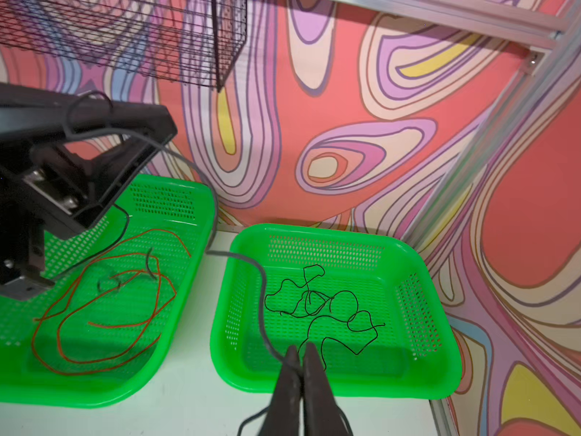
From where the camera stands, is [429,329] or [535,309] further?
[429,329]

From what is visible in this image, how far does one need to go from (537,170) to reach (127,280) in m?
0.70

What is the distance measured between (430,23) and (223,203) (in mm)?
500

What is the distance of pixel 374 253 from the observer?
1.710 ft

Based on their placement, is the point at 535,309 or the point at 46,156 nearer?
the point at 46,156

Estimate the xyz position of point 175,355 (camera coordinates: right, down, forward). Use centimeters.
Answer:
(-18.9, 21.2, 41.2)

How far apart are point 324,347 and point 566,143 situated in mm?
449

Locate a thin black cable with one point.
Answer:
(293, 316)

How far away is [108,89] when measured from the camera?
0.44 metres

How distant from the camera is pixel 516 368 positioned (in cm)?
32.3

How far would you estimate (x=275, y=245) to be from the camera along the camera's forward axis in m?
0.51

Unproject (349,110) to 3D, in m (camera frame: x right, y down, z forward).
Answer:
(0.107, -0.179, 0.430)

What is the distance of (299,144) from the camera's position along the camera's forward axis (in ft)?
1.59

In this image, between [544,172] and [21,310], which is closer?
[544,172]

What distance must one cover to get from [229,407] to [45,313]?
0.34 m

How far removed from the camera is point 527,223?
333mm

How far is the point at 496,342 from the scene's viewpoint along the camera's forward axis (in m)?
0.36

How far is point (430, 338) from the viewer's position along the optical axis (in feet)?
1.37
